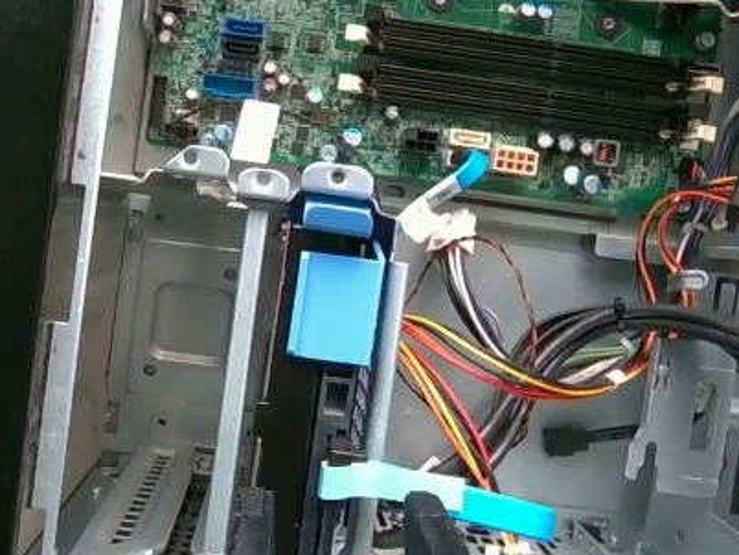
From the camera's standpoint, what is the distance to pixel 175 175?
0.178 m

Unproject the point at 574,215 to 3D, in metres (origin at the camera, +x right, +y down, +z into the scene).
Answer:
(0.092, -0.028, 0.339)

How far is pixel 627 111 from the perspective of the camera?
1.054ft

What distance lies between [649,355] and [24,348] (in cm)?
23.2

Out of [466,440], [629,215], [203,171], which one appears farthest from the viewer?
[629,215]

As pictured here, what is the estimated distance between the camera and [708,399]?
29.7 cm

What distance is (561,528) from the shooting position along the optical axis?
351 mm

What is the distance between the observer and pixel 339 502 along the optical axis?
0.189 metres

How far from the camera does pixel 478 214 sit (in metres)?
0.333

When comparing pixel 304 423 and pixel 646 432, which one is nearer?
pixel 304 423

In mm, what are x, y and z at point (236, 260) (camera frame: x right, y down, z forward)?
(-60, -8, 325)

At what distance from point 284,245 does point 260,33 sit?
15.6 cm

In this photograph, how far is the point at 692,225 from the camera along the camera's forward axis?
319mm

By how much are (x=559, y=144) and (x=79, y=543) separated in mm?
237

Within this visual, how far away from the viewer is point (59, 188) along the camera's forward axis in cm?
15.6

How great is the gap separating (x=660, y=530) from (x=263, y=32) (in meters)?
0.275

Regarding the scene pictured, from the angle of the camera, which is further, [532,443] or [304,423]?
[532,443]

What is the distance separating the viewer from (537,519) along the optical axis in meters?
0.183

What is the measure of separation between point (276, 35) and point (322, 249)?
0.162 meters

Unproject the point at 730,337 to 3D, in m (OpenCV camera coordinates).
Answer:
(0.124, 0.020, 0.265)

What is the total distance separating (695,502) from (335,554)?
0.606 ft

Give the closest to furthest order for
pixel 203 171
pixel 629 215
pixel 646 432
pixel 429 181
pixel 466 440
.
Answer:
pixel 203 171, pixel 466 440, pixel 646 432, pixel 429 181, pixel 629 215

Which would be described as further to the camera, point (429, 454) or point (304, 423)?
point (429, 454)
